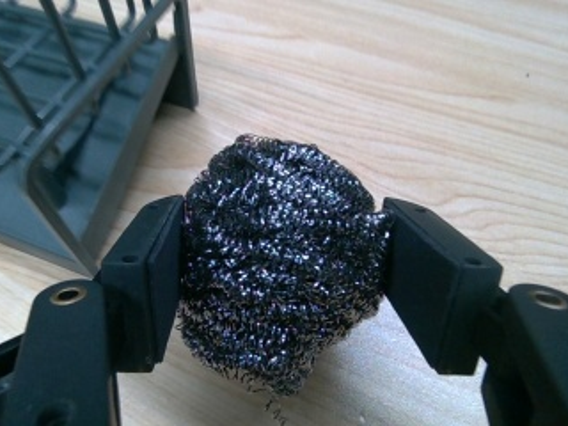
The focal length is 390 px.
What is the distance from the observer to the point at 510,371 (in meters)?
0.066

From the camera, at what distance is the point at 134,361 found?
70 millimetres

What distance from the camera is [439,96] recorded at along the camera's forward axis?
19.8cm

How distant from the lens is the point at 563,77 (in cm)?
21.2

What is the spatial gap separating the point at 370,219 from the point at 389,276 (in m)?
0.016

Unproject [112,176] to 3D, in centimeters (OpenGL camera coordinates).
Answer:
(-6.1, 1.3, -13.3)

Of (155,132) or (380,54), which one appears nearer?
(155,132)

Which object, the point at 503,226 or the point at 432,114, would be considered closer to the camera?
the point at 503,226

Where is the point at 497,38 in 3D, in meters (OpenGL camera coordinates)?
(0.120, 0.099, -0.227)

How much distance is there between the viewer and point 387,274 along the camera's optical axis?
95 millimetres

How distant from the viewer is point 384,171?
0.561 ft

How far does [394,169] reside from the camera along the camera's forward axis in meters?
0.172

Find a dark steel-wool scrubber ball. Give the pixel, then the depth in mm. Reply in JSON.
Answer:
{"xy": [279, 258], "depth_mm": 79}

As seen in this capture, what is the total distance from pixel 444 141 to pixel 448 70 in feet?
0.169

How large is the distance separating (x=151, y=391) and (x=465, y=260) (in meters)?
0.100

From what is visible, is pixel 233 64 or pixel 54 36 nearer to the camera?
pixel 54 36

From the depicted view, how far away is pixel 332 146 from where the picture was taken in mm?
176
